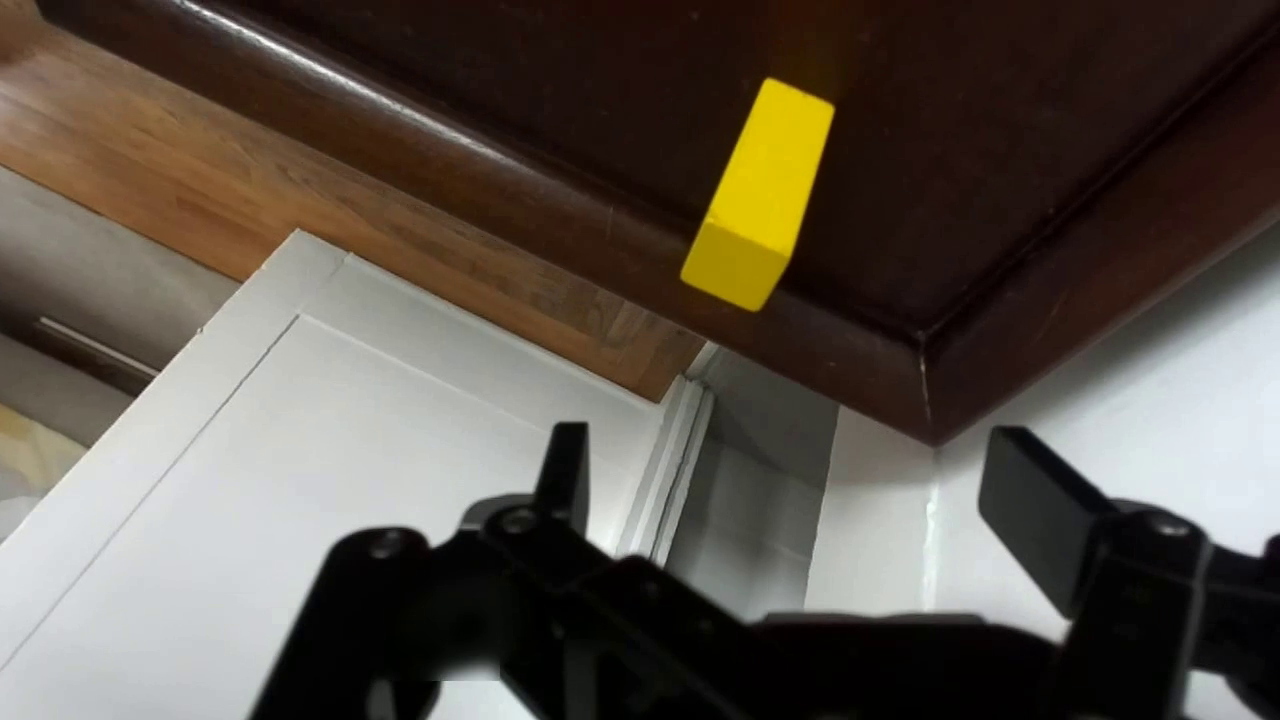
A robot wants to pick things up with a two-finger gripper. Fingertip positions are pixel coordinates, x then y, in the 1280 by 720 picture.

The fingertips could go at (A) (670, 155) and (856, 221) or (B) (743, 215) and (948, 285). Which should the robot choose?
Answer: A

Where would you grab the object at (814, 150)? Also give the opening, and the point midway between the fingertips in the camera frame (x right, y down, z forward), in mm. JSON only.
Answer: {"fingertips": [[684, 174], [826, 236]], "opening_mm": 49, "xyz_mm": [35, -50, 233]}

